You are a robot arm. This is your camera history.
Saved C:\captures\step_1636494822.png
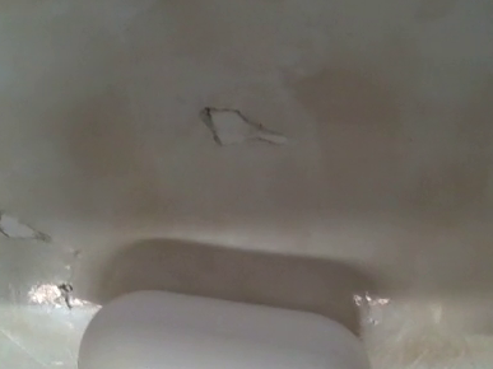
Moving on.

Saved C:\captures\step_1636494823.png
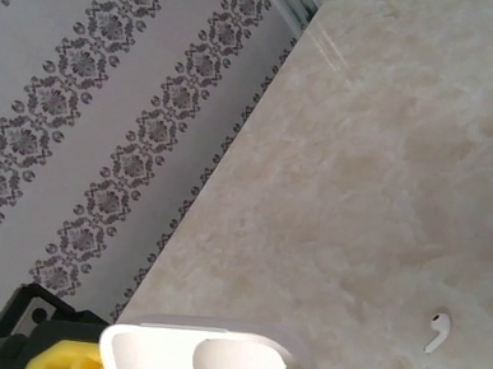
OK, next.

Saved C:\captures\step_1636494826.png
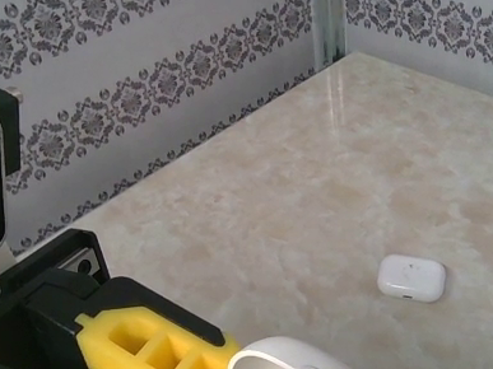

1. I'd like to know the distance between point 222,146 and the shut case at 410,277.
About 0.335m, straight-line.
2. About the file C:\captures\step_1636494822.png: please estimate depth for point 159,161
Its depth is about 0.101m.
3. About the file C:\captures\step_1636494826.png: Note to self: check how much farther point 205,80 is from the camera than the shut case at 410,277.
It's 0.304m farther away.
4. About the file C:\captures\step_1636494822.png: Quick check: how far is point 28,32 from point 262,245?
Looks like 0.060m.
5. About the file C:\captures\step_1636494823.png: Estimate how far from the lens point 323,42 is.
Looks like 0.713m.
